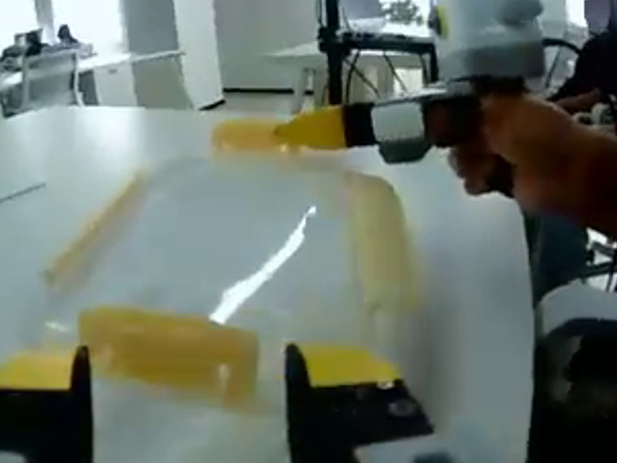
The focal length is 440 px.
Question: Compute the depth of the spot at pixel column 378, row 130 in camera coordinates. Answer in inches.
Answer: It's about 10.2 inches away.

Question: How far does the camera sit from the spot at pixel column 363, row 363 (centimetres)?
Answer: Close to 11.2 centimetres.

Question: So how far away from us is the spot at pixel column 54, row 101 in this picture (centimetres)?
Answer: 243.5 centimetres.

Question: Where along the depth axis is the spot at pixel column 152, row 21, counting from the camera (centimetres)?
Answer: Depth: 422.9 centimetres.

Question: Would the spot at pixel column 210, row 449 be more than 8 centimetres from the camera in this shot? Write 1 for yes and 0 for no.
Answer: 1

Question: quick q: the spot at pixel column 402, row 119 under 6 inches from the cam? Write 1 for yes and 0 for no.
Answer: 0

